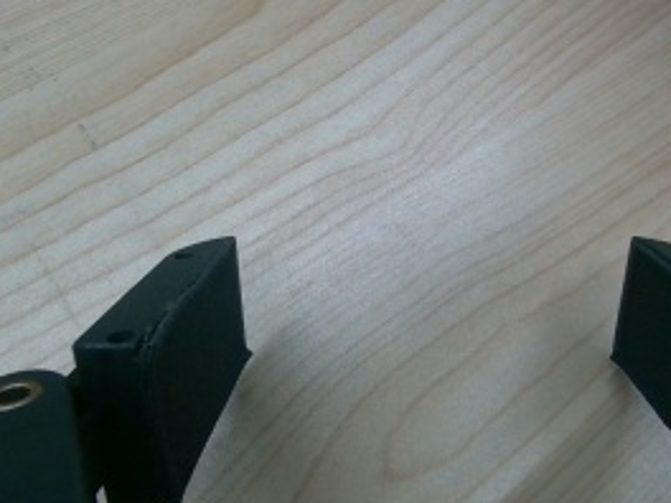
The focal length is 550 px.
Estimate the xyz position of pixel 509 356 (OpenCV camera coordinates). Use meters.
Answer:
(0.034, 0.020, 0.103)

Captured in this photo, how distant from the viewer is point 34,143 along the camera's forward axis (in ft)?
0.465

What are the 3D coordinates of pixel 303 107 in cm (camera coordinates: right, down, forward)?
(-0.7, -3.5, 13.9)

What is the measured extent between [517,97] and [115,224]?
0.325 ft

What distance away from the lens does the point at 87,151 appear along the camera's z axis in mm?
139

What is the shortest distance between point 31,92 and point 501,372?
0.444ft

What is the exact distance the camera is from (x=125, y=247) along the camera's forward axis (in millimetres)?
125

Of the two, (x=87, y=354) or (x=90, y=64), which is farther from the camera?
(x=90, y=64)

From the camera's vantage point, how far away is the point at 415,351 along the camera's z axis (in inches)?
4.18

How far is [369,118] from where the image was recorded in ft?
0.443

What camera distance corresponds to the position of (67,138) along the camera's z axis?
142mm

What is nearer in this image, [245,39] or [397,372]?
[397,372]

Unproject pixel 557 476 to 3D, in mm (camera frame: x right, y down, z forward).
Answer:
(39, 40, 92)

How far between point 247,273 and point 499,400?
57 mm

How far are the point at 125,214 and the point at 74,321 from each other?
0.085 ft

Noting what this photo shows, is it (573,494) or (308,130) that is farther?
(308,130)

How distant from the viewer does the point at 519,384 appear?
0.101 metres

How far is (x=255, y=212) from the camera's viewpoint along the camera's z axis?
125 mm

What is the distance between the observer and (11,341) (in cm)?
11.7

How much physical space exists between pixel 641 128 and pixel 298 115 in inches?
3.26

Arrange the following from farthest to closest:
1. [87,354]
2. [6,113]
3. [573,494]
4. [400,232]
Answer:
[6,113] → [400,232] → [573,494] → [87,354]

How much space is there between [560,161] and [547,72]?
28 mm

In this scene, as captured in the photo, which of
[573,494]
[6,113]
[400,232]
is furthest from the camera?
[6,113]
